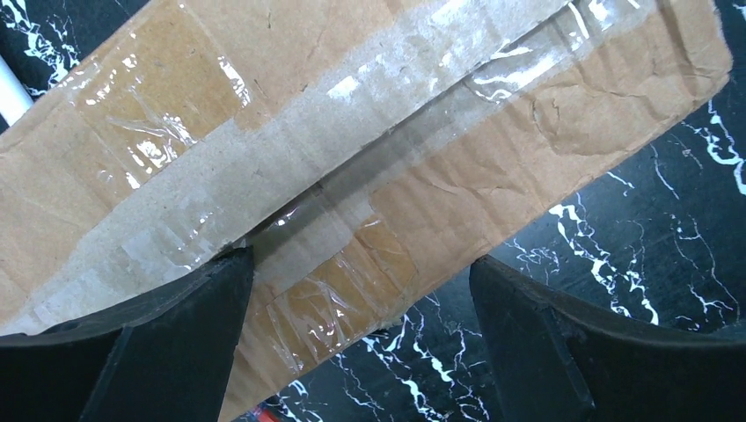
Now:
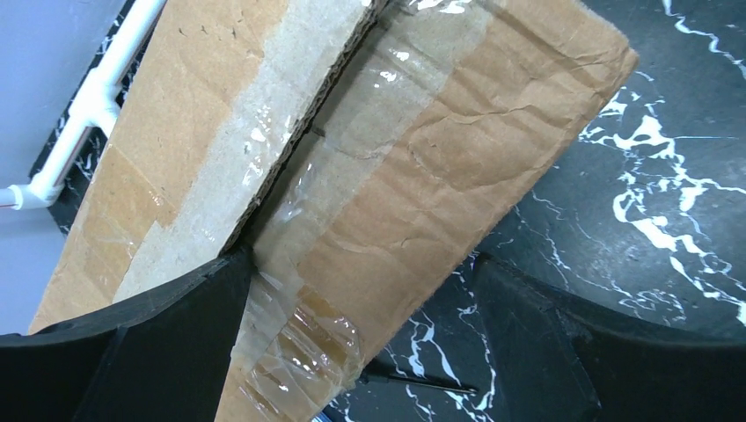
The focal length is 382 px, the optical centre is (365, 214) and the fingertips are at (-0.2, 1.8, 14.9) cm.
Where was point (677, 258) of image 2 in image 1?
[562, 224]
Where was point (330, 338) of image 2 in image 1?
[384, 272]
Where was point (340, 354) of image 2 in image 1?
[390, 290]
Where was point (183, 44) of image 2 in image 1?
out of view
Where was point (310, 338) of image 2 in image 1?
[361, 270]
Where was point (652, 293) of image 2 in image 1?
[540, 250]
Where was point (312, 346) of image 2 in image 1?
[361, 279]
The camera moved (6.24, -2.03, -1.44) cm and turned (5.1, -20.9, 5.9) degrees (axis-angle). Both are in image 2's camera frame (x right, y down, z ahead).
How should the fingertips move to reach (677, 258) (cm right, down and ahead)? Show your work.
In image 1: (562, 224)
Lens distortion: small
Without the rotation = (562, 224) rotated by (-5.1, 20.9, -5.9) degrees = (796, 231)
Parallax in x = 796 - 677 = 119 px
Pixels from centre = 796 - 365 = 431 px
Depth = (focal length * move right - pixels from centre * move ahead) / parallax = (382 * 6.24 - 431 * (-1.44)) / 119 = (2383.68 - (-620.64)) / 119 = 3004.32 / 119 = 25.2 cm
Right of the camera: about 20.9 cm
Down from the camera: about 3.0 cm
From the fingertips = (right, down, depth) - fingertips = (20.9, 3.0, 25.2) - (-0.2, 1.8, 14.9) = (21.1, 1.2, 10.3) cm
Between the fingers? no
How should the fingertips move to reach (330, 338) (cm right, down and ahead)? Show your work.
In image 1: (384, 272)
Lens distortion: small
Without the rotation = (384, 272) rotated by (-5.1, 20.9, -5.9) degrees = (544, 305)
Parallax in x = 544 - 330 = 214 px
Pixels from centre = 544 - 365 = 179 px
Depth = (focal length * move right - pixels from centre * move ahead) / parallax = (382 * 6.24 - 179 * (-1.44)) / 214 = (2383.68 - (-257.76)) / 214 = 2641.44 / 214 = 12.3 cm
Right of the camera = (x - centre x) * depth / focal length = (330 - 365) * 12.3 / 382 = -1.1 cm
Down from the camera = (y - centre y) * depth / focal length = (338 - 214) * 12.3 / 382 = 4.0 cm
From the fingertips = (right, down, depth) - fingertips = (-1.1, 4.0, 12.3) - (-0.2, 1.8, 14.9) = (-0.9, 2.2, -2.6) cm
Between the fingers? maybe
